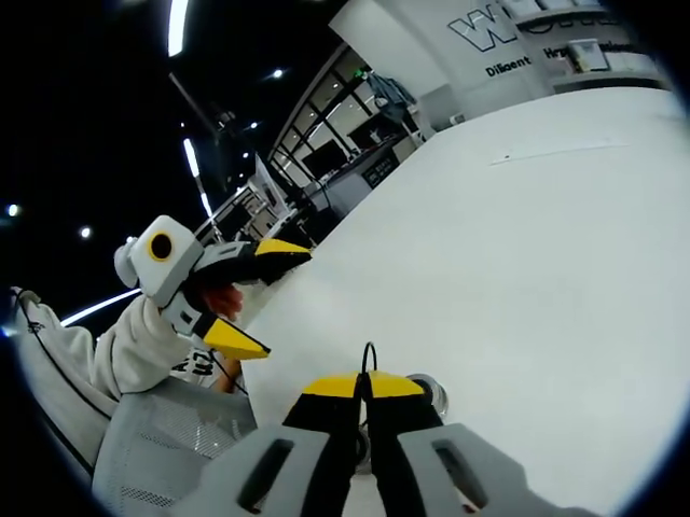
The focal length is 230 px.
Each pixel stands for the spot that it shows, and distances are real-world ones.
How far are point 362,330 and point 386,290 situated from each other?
2.42 inches

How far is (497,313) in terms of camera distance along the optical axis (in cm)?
15.8

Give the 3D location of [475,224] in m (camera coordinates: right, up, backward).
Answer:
(0.152, 0.052, -0.261)

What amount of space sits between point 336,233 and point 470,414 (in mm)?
574

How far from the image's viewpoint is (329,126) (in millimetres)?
3780

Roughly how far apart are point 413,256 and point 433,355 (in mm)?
159

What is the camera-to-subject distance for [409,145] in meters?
2.20

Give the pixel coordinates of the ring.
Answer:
[369, 355]

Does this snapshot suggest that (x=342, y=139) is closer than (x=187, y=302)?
No

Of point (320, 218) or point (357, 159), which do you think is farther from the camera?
point (320, 218)

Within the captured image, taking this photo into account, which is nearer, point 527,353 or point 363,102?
point 527,353

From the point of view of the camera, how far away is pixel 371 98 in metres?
2.92

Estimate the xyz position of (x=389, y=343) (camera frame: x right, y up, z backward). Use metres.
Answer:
(0.033, -0.078, -0.216)

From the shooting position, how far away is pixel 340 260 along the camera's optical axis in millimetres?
470

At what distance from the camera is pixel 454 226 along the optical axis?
0.954ft

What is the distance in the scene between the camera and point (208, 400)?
0.24 m

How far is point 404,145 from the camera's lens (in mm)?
2182

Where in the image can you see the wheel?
(428, 386)

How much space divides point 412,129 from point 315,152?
119.8 centimetres
